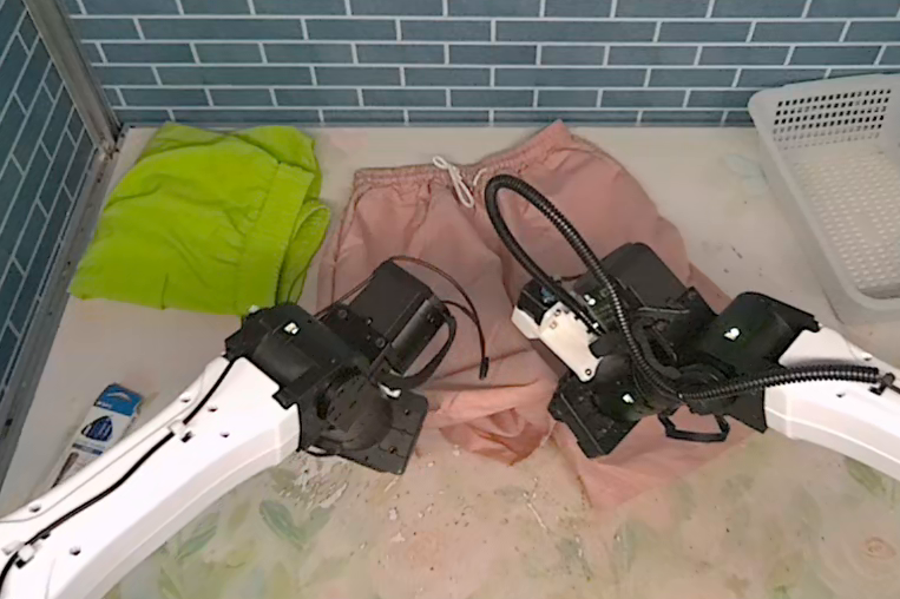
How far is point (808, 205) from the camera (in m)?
1.03
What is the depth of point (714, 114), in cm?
128.8
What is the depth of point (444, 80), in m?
1.23
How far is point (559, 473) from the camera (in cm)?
90.9
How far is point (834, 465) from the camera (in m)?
0.92
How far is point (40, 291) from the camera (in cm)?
112.7
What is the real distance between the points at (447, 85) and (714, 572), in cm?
71.5
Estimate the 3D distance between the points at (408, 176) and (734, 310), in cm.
64.5
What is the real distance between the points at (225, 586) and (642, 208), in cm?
66.4
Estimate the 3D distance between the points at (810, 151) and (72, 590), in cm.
105.4
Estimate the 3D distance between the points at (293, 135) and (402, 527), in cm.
54.4
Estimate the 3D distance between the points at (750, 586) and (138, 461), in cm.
62.4
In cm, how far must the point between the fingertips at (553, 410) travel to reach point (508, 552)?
17.0
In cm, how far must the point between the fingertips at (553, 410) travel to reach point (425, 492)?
19.3
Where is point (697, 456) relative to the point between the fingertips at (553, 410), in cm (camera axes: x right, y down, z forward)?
16.0, 7.4, 10.9
